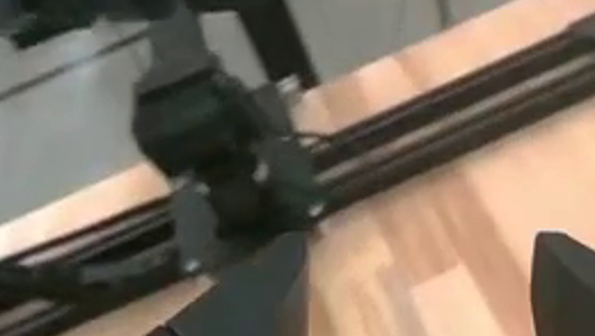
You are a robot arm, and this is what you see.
please estimate depth for pixel (163, 115)
=> 0.529 m or so.
please estimate depth for pixel (115, 277)
=> 0.618 m or so.
please estimate depth for pixel (284, 67)
=> 1.196 m or so.
please estimate depth for pixel (204, 280)
=> 0.612 m or so.
please estimate depth for pixel (225, 289)
=> 0.086 m or so.
please estimate depth for pixel (271, 268)
=> 0.092 m or so.
